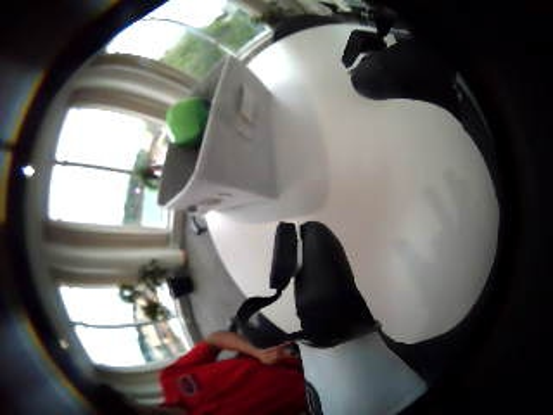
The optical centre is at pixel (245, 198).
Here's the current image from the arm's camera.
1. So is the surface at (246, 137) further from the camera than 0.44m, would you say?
Nope.
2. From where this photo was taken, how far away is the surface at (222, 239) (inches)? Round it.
About 13in.
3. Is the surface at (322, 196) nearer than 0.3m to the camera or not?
Yep.
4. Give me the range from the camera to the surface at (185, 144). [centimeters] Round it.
About 31cm.
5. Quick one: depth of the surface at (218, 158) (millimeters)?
About 150mm.
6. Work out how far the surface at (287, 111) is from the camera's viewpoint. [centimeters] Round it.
About 24cm.
